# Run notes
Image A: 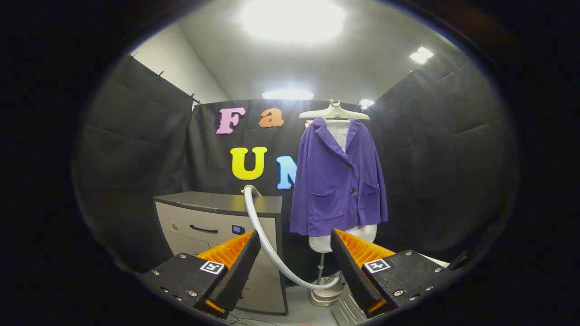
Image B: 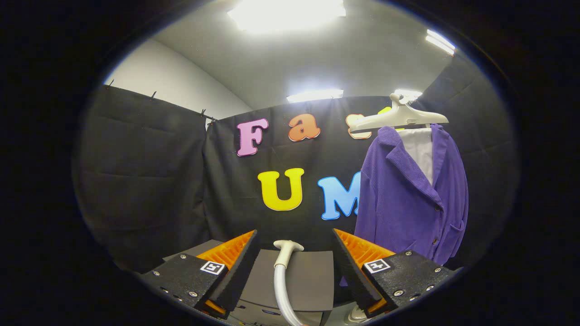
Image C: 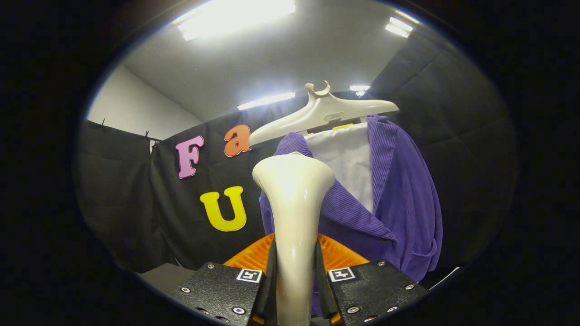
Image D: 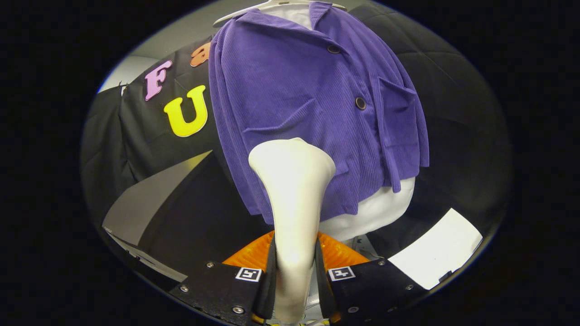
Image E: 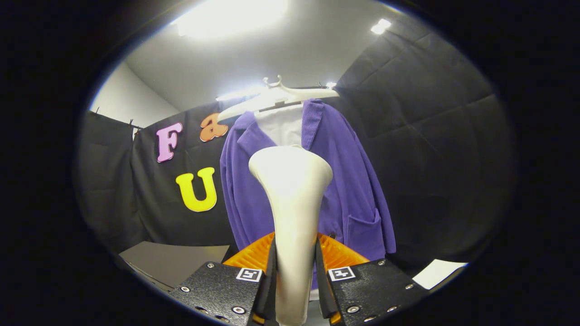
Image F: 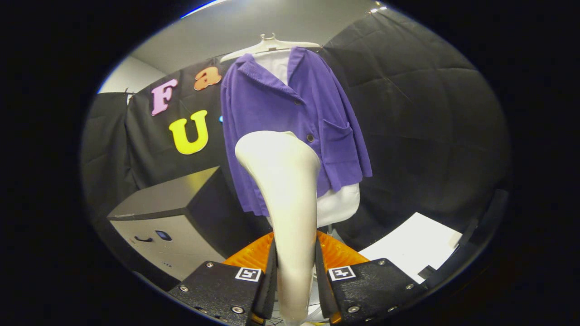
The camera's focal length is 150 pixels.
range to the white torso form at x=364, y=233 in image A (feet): 1.8
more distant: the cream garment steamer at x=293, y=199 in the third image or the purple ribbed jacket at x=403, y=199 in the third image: purple ribbed jacket
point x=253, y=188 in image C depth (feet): 2.8
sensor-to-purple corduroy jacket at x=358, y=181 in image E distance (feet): 1.1
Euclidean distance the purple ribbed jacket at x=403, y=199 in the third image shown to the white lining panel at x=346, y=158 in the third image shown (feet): 0.5
